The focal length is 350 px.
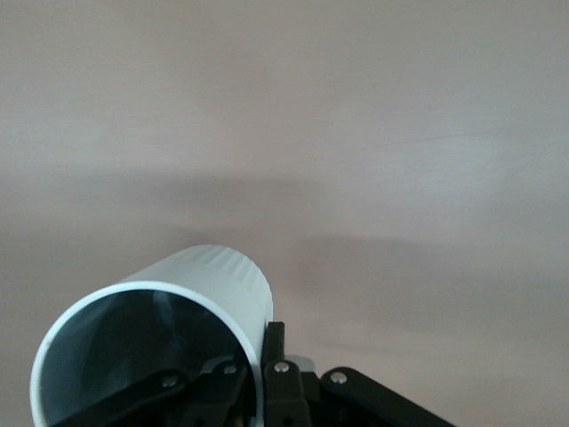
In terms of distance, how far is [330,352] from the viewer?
13.34 inches

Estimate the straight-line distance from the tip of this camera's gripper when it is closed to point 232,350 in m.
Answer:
0.053

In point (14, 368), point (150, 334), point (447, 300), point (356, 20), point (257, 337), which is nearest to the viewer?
point (257, 337)

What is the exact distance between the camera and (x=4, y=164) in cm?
34.7

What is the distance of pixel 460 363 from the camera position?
326 mm

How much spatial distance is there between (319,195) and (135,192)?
0.181 m

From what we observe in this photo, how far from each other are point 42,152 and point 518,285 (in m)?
0.477

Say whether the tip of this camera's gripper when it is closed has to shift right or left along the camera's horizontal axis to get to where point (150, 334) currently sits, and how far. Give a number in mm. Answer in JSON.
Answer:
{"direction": "left", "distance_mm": 65}

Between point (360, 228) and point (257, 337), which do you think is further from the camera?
point (360, 228)

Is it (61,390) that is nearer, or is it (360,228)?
(61,390)

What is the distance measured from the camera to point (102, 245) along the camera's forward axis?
34.9 cm

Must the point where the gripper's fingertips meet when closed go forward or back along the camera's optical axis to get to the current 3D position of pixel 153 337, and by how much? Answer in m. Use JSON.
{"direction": "forward", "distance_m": 0.028}

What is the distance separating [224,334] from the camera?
20.5cm

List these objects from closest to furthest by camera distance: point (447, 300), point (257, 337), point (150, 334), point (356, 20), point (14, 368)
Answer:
point (257, 337) → point (150, 334) → point (356, 20) → point (447, 300) → point (14, 368)

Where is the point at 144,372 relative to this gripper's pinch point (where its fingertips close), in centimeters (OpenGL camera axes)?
(-6.3, -2.2, -1.4)

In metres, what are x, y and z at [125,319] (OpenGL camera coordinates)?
(-0.083, -0.054, -0.176)

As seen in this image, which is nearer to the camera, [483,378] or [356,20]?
[356,20]

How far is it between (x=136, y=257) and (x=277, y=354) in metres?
0.264

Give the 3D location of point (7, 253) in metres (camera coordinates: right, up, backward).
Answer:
(-0.295, -0.040, -0.360)

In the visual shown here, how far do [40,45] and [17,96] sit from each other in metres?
0.055

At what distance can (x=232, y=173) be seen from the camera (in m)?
0.328

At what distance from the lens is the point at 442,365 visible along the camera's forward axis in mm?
328

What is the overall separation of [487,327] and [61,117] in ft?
1.501

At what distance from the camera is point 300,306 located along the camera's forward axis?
0.336 meters

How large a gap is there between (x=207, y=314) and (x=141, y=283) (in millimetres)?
89

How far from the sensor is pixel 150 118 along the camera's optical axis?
0.328 m

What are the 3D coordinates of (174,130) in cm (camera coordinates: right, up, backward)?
(-10.7, 8.1, -32.8)
